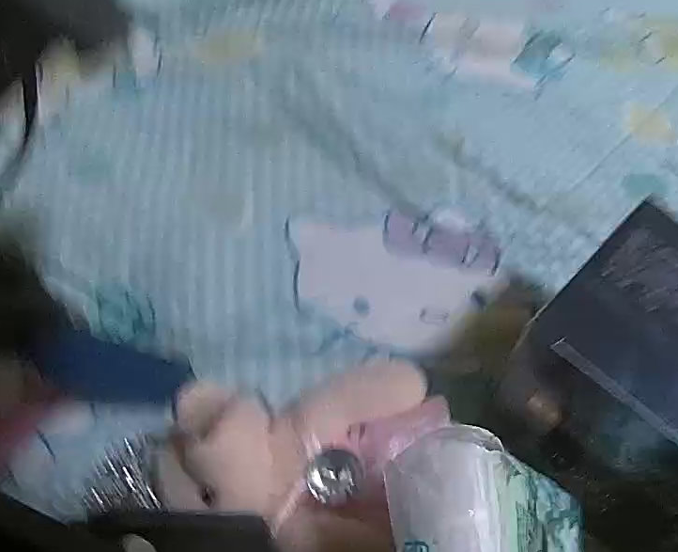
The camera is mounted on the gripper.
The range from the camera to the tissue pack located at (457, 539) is 4 inches.
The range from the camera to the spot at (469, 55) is 11 inches.
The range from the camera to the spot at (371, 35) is 11 inches.
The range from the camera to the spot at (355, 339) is 8 inches.
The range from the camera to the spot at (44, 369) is 6 inches.
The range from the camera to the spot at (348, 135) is 10 inches.
